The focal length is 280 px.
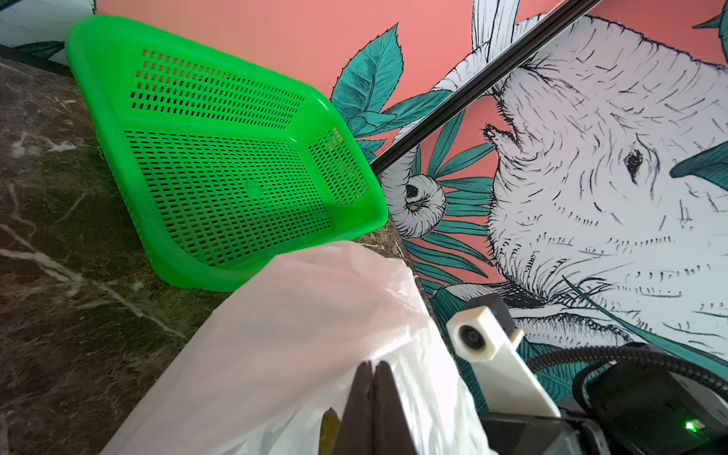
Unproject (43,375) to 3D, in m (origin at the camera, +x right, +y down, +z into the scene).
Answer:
(-0.219, 0.094, 0.199)

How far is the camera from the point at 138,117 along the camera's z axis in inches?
12.67

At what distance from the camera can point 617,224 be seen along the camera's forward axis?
536 millimetres

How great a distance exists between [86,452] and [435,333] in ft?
0.826

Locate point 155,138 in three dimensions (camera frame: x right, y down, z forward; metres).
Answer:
(-0.248, -0.099, 0.333)

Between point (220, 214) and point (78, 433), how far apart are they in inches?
8.41

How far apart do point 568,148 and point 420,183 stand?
343 mm

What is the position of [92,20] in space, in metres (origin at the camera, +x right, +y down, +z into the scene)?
(-0.228, -0.163, 0.232)

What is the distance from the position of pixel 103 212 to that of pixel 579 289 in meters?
0.760

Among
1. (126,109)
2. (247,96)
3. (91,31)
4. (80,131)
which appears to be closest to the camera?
(91,31)

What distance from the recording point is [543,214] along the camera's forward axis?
61.0cm

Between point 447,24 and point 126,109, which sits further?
point 447,24

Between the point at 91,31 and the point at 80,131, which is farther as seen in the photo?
the point at 80,131

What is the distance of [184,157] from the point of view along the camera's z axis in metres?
0.348

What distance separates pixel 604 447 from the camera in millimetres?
168

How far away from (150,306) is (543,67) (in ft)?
2.645

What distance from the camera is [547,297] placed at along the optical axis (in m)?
0.604

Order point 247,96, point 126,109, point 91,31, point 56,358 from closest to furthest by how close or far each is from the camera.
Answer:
point 56,358 < point 91,31 < point 126,109 < point 247,96

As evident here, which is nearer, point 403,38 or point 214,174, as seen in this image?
point 214,174

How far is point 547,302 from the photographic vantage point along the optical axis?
1.981 feet

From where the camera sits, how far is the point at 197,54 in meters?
0.316

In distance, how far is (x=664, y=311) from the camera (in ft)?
1.639

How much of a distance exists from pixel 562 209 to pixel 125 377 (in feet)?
2.374
